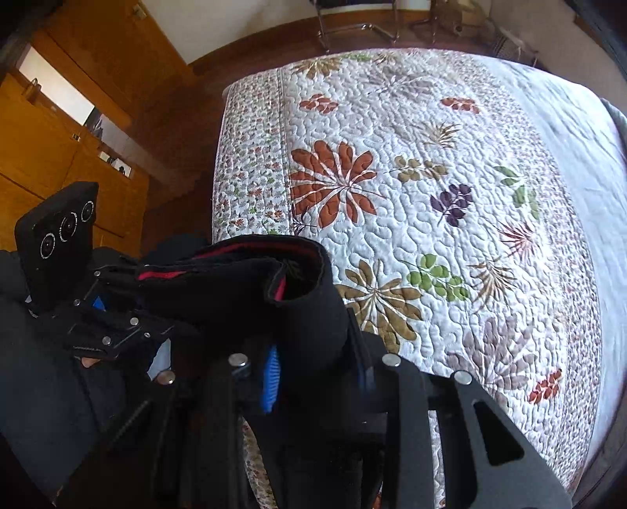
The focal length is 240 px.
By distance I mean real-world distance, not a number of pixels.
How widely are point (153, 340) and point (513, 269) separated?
1.531ft

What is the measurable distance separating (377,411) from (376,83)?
1.921 ft

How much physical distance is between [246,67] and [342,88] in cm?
159.3

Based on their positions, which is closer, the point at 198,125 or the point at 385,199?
the point at 385,199

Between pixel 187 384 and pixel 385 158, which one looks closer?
pixel 187 384

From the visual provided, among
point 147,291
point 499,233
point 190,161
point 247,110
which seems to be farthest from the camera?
point 190,161

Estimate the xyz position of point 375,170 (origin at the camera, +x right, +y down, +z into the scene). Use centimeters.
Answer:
(10.0, -14.3, 37.0)

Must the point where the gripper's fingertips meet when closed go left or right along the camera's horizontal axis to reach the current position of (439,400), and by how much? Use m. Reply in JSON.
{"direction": "right", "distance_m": 0.039}

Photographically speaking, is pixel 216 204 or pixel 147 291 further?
pixel 216 204

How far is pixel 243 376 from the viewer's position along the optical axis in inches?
2.93

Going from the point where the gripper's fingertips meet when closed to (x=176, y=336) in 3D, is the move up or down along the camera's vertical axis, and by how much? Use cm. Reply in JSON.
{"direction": "down", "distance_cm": 2.2}

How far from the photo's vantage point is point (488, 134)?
0.355 m

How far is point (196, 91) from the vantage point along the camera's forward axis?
1.503 meters

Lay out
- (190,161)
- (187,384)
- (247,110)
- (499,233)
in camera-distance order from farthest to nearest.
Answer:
(190,161)
(247,110)
(499,233)
(187,384)

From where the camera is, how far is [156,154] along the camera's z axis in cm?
140.2

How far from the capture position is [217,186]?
1.435 ft

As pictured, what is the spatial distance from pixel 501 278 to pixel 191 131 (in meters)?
1.842

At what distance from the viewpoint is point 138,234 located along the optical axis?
1.055 metres

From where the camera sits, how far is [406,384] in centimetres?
6.5

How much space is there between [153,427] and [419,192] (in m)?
0.401

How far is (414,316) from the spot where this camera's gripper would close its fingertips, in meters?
0.235

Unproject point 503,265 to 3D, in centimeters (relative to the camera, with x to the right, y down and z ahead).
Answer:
(30.1, 1.4, 29.7)

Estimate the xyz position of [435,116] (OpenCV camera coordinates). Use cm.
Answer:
(24.4, -28.3, 38.2)

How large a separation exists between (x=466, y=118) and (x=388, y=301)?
0.416m

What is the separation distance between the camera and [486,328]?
0.915 feet

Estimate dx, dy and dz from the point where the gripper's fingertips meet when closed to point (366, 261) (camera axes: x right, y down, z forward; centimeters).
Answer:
(7.3, -2.9, 21.4)

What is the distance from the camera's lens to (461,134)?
362 millimetres
